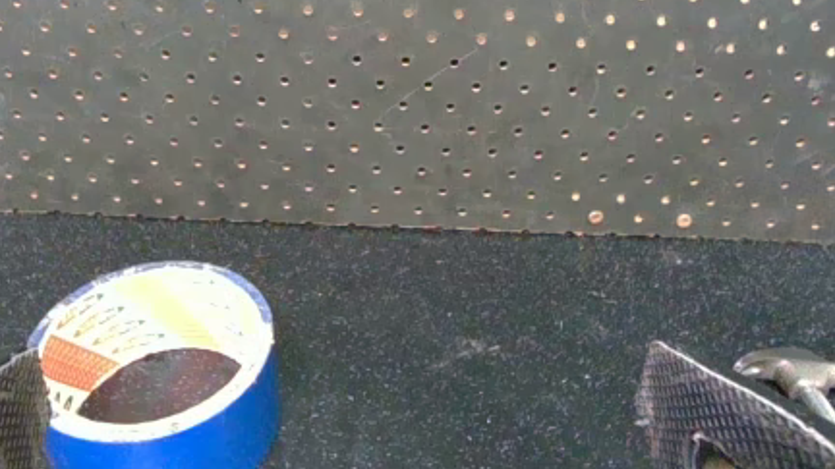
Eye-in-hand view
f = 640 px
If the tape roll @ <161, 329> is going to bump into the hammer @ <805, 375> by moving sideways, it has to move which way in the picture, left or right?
Right.

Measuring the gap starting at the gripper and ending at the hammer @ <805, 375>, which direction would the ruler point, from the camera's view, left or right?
Right.

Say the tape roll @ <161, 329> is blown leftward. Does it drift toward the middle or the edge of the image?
The edge.

